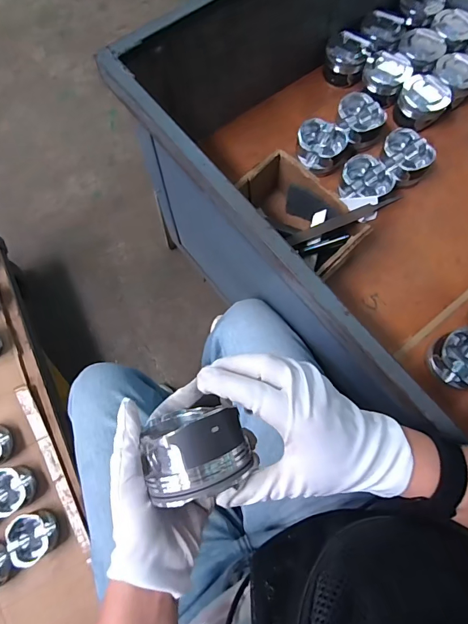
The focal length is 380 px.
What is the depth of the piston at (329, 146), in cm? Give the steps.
Edges: (318, 118), (318, 175)
Actual size ≈ 10.2 cm
Apparent size = 175 - 118 = 57 px
Distance from the camera = focal length × actual size / apparent size = 380 × 10.2 / 57 = 68.0 cm
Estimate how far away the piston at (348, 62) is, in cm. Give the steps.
Edges: (357, 34), (333, 86)
Actual size ≈ 10.8 cm
Apparent size = √((357 - 333)² + (86 - 34)²) = 57 px
Distance from the camera = focal length × actual size / apparent size = 380 × 10.8 / 57 = 72.0 cm
